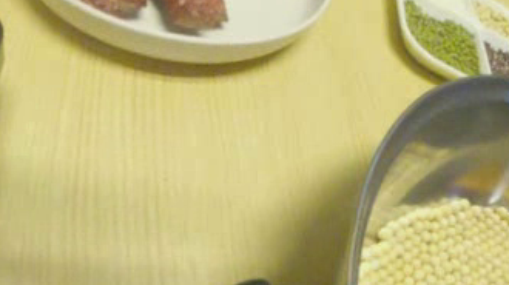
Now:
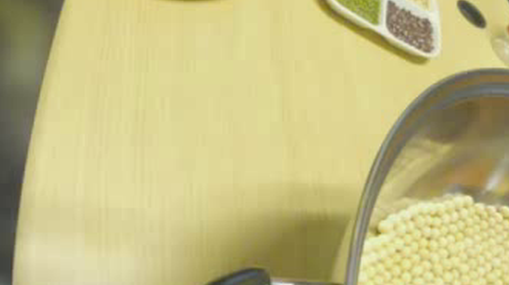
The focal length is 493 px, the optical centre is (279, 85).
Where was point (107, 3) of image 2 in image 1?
[78, 92]
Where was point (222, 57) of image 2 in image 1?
[285, 168]
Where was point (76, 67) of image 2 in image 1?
[36, 220]
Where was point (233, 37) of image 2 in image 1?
[296, 129]
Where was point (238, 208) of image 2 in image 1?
out of view
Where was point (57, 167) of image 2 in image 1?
out of view
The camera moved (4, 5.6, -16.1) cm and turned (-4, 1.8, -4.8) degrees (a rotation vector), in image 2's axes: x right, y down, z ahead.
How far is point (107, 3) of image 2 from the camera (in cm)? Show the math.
Same point in image 1: (78, 92)
Lens distortion: too large to triangulate
Depth by eye ≈ 38.5 cm
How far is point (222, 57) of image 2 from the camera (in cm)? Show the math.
Same point in image 1: (285, 168)
Lens distortion: too large to triangulate
Depth by eye ≈ 40.8 cm
